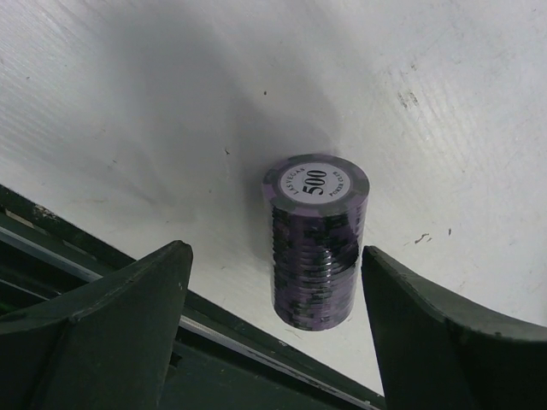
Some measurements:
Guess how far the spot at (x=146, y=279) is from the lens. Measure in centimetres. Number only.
10.7
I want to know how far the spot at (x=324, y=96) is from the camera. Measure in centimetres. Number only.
14.0
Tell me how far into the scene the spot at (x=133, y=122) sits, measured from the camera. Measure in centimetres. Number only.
13.6
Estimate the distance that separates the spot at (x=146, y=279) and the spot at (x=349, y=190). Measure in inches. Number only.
2.9
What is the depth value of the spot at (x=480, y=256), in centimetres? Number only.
21.3
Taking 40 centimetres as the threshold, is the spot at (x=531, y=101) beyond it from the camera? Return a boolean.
False
